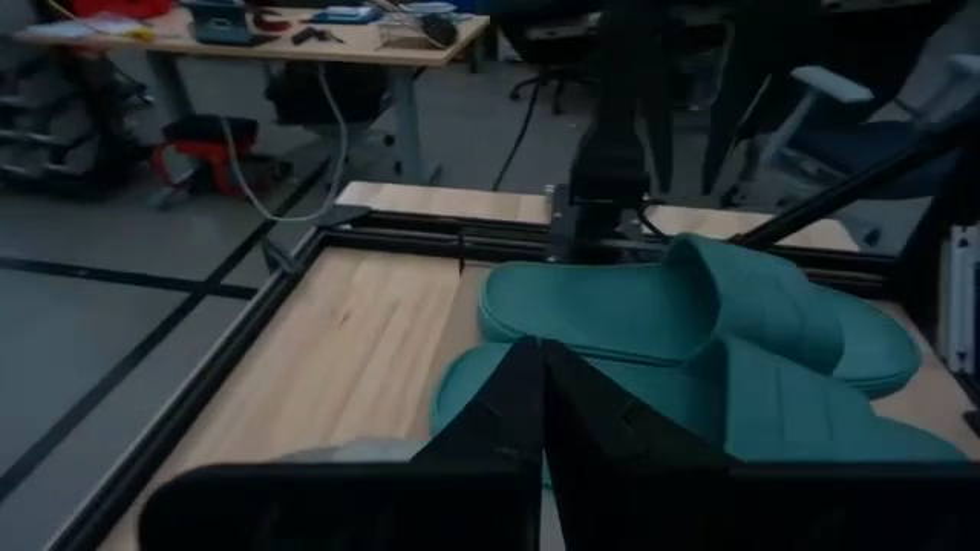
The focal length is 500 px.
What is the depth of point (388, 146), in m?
2.896
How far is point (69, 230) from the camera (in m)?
2.315
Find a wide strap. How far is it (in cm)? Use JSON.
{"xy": [774, 312], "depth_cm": 27.1}
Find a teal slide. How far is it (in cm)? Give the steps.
Location: (637, 312)
Edge pixels: (491, 272), (907, 334)
Size in pixels = √((907 - 491)² + (334 - 272)²) = 421 px
Real size ≈ 25.8 cm
Depth = focal length × real size / size in pixels = 500 × 25.8 / 421 = 30.6 cm
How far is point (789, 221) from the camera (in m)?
0.572
